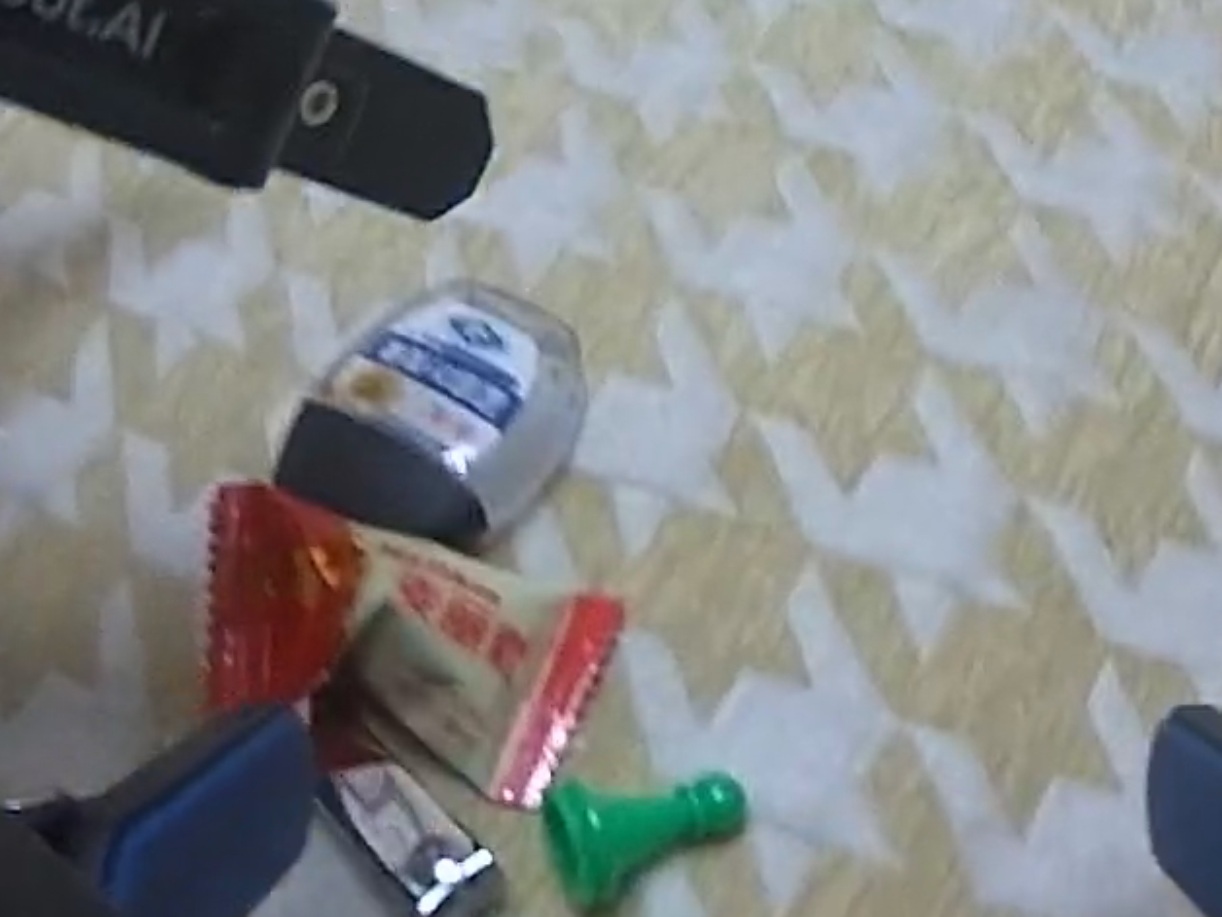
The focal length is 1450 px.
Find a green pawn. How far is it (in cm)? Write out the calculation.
Location: (600, 842)
Endpoints: (553, 864), (698, 776)
Span in pixels = sqrt((698 - 553)^2 + (864 - 776)^2) = 170 px
Physical span ≈ 2.2 cm
Depth = focal length * physical span / span in pixels = 1450 * 2.2 / 170 = 18.8 cm
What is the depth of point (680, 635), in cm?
20.7
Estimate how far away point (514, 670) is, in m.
0.196
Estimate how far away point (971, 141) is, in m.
0.278
